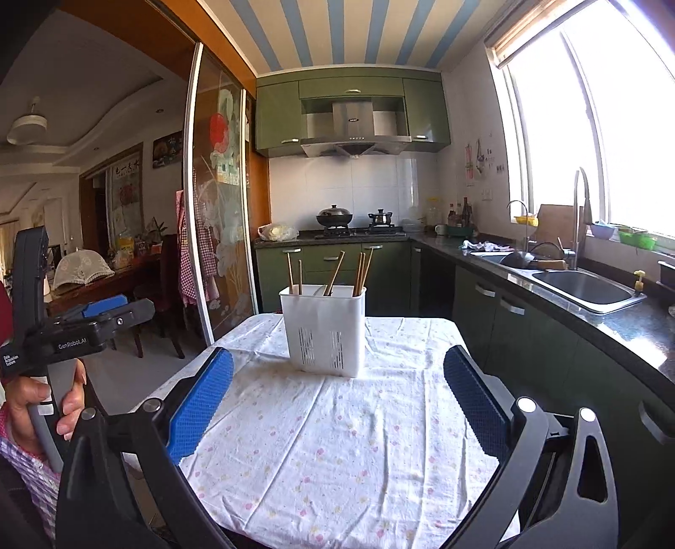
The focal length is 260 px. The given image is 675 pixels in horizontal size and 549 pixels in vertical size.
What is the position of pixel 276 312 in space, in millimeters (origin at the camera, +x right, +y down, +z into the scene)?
(-506, 290, 2217)

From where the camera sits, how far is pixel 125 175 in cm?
250.8

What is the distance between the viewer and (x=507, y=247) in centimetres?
121.7

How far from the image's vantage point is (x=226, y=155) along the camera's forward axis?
61.14 inches

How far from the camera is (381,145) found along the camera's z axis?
2055 mm

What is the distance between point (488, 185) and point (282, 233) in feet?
5.557

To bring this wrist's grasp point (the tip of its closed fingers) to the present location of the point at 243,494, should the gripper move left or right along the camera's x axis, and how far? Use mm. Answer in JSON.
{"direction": "left", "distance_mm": 107}

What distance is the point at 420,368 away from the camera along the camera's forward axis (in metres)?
0.456

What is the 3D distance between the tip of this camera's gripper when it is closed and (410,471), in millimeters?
241

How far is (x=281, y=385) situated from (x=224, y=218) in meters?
1.441

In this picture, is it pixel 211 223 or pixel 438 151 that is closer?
pixel 211 223

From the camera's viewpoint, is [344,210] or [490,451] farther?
[344,210]

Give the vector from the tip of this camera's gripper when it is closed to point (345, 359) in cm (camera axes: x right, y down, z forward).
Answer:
(1.7, 10.3, 31.1)

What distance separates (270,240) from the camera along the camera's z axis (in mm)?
2121

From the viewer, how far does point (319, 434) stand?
318 millimetres

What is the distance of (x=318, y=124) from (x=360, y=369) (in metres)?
2.533

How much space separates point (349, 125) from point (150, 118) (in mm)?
2493

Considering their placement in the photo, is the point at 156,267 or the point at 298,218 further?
the point at 298,218

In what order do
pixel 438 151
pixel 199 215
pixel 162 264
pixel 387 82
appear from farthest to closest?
pixel 438 151 → pixel 387 82 → pixel 162 264 → pixel 199 215

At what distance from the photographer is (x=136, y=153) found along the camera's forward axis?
2.390 meters

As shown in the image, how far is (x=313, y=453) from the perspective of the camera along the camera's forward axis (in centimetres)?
28.3

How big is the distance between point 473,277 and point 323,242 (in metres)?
1.310

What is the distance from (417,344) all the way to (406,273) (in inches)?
63.47

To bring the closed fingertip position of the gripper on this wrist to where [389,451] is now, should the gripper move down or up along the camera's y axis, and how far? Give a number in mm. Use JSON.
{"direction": "down", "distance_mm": 186}

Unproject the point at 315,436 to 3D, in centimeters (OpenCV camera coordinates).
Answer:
(-2.7, 21.9, 31.4)

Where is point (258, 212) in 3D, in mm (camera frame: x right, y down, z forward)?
(-691, -603, 2222)

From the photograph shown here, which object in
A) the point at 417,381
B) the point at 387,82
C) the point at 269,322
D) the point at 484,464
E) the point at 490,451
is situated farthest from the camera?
the point at 387,82
